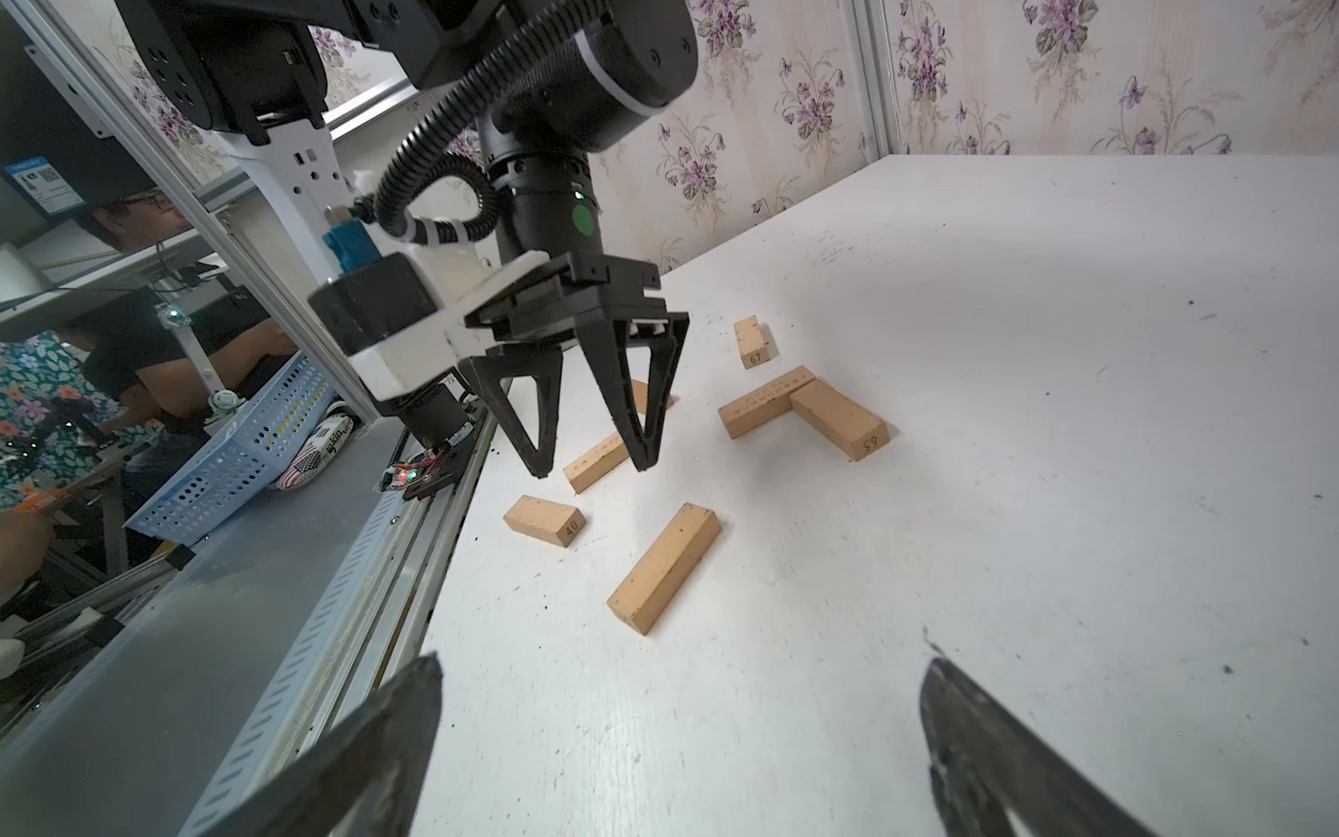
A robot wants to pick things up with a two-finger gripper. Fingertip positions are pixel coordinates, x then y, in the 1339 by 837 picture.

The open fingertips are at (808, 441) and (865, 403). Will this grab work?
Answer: Yes

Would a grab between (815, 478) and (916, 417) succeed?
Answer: No

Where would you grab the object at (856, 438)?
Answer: [[794, 429], [852, 394]]

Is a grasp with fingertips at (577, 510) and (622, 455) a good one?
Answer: No

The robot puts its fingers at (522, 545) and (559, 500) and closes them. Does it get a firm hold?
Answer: Yes

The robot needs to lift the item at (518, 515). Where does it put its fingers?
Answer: [[524, 547], [563, 500]]

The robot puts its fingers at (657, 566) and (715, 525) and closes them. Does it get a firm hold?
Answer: No

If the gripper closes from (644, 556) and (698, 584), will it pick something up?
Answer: Yes

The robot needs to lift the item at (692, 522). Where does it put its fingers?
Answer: [[619, 576], [734, 545]]

